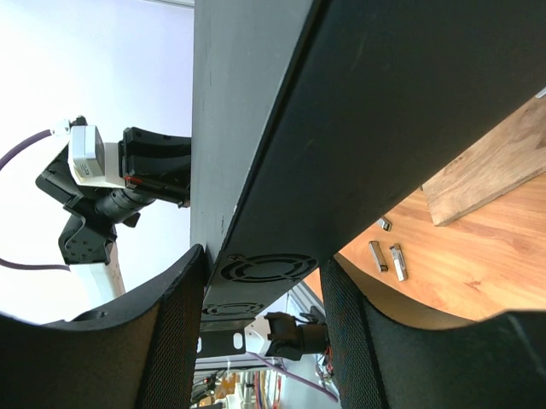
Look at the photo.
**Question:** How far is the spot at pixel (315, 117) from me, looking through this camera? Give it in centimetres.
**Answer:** Depth: 6.0 cm.

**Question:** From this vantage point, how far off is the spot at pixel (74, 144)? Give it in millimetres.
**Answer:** Approximately 317 mm.

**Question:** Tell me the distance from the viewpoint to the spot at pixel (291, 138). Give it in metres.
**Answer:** Looks like 0.065 m.

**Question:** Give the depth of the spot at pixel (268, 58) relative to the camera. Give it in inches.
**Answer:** Roughly 2.5 in from the viewpoint.

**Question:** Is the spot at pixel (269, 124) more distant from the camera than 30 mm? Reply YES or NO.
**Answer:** YES

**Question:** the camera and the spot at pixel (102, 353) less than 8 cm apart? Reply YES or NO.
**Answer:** YES

